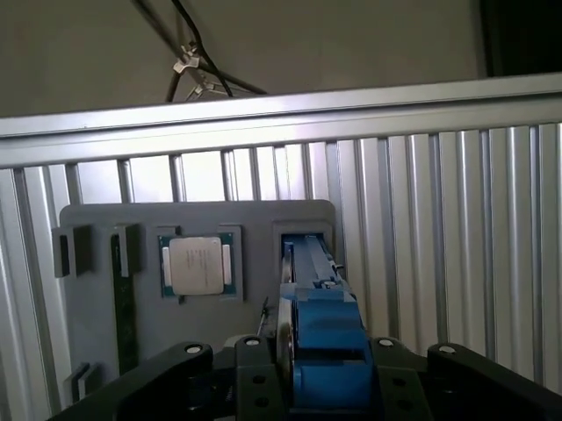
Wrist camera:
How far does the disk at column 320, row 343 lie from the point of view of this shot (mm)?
Approx. 110 mm.

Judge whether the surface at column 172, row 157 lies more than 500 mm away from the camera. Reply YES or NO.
NO.

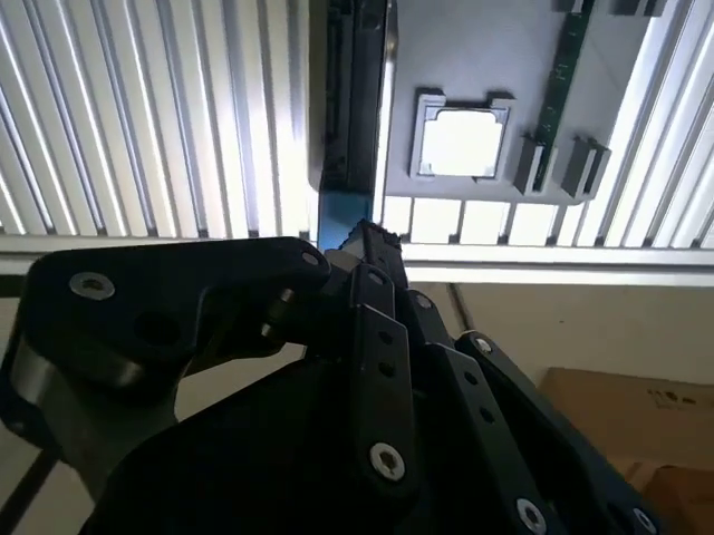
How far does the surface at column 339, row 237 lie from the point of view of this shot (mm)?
Approx. 170 mm.

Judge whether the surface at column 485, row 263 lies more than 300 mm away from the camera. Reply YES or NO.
YES.

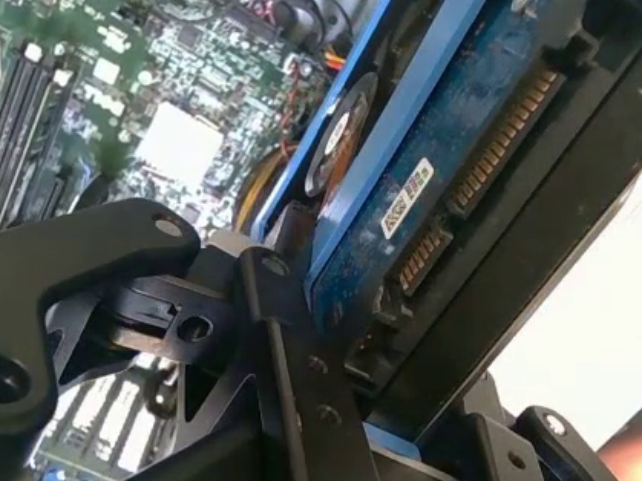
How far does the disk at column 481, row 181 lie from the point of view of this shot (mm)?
Approx. 98 mm.

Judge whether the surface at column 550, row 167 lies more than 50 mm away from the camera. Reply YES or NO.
YES.

